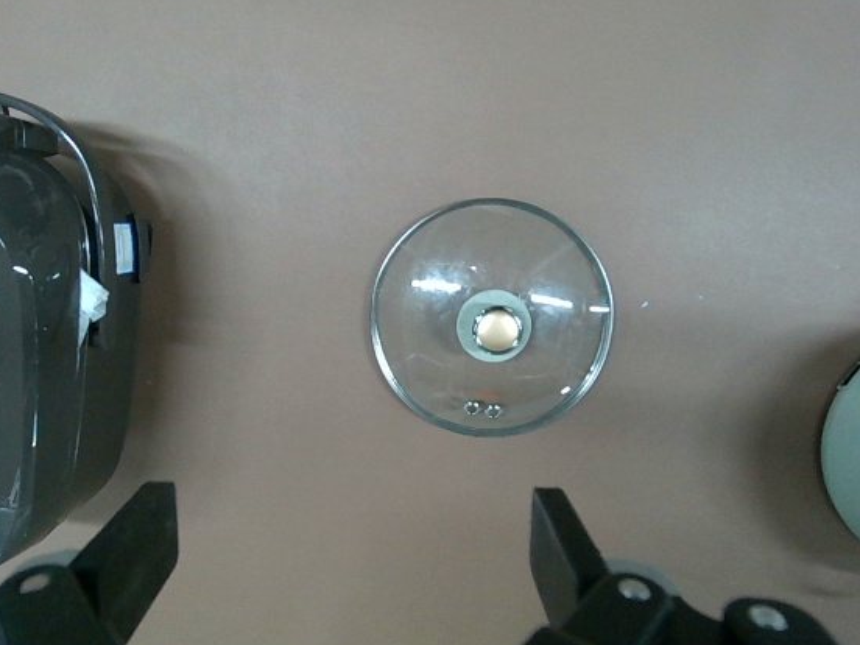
the lid @ 493,301, width
Use cm. Number only.

24.2

